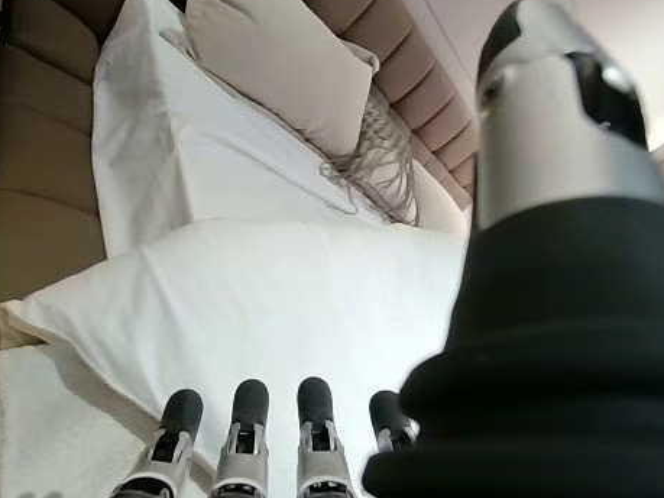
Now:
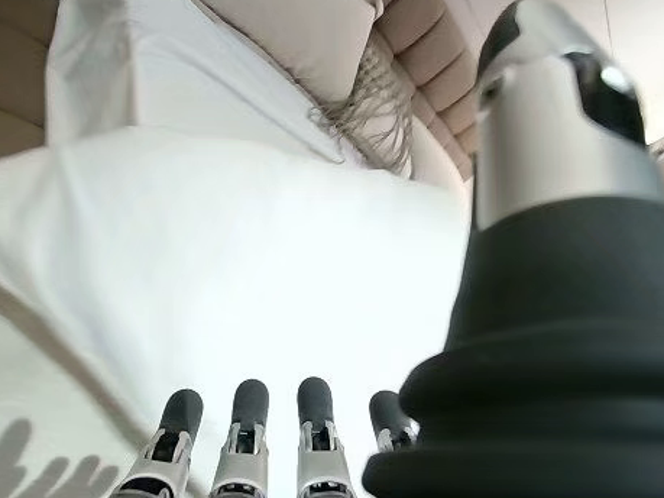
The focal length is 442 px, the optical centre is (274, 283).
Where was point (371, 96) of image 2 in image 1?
[375, 147]
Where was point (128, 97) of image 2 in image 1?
[177, 186]
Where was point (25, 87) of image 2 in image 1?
[74, 177]
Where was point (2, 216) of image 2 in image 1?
[101, 324]
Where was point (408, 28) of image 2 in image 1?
[402, 80]
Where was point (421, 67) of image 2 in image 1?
[416, 113]
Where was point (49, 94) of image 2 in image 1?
[96, 181]
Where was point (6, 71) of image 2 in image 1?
[57, 164]
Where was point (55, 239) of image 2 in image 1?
[152, 343]
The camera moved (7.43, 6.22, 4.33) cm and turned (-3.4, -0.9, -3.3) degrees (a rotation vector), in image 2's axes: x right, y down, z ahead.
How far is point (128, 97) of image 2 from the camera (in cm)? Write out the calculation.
Same point in image 1: (177, 186)
Lens distortion: small
With the camera's turn undone = (177, 186) rotated by (3.4, 0.9, 3.3) degrees = (189, 153)
Parallax in x = 189 - 128 = 61 px
Pixels from centre = 189 - 274 = -85 px
Depth = (focal length × move right - pixels from centre × move ahead) / parallax = (442 × 7.43 - (-85) × 4.33) / 61 = (3284.06 - (-368.05)) / 61 = 3652.11 / 61 = 59.9 cm
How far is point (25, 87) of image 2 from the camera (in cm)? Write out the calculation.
Same point in image 1: (74, 177)
Lens distortion: small
With the camera's turn undone = (74, 177) rotated by (3.4, 0.9, 3.3) degrees = (86, 138)
Parallax in x = 86 - 25 = 61 px
Pixels from centre = 86 - 274 = -188 px
Depth = (focal length × move right - pixels from centre × move ahead) / parallax = (442 × 7.43 - (-188) × 4.33) / 61 = (3284.06 - (-814.04)) / 61 = 4098.1 / 61 = 67.2 cm
